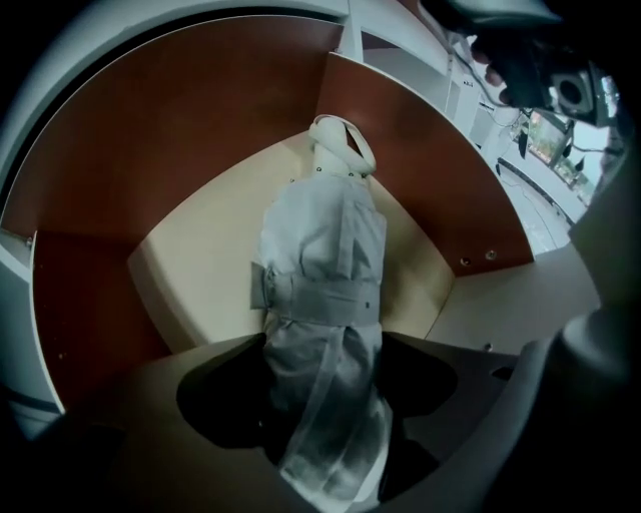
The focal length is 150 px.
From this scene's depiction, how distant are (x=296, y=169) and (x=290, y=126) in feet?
0.203

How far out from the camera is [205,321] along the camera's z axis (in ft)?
0.356

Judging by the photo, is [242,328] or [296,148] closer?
[242,328]

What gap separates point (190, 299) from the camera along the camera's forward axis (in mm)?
110

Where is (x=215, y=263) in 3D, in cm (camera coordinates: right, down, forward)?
(-9.3, 0.5, 12.1)

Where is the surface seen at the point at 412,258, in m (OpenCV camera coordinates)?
(0.106, 0.001, 0.157)

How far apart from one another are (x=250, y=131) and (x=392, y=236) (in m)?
0.189

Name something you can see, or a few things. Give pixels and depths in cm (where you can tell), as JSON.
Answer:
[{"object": "strap", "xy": [321, 300]}, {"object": "folded grey umbrella", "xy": [326, 251]}, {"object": "open drawer", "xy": [191, 262], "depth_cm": 11.7}]

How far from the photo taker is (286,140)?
0.529 ft

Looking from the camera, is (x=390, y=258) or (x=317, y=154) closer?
(x=317, y=154)

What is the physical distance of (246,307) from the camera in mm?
119

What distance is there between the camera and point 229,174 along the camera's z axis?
5.45 inches

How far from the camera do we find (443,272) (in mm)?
163

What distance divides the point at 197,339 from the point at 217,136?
0.185 meters

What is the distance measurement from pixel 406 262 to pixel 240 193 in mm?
190

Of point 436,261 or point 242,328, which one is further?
point 436,261

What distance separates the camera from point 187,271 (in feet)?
0.377

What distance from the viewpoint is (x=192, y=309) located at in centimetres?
10.8
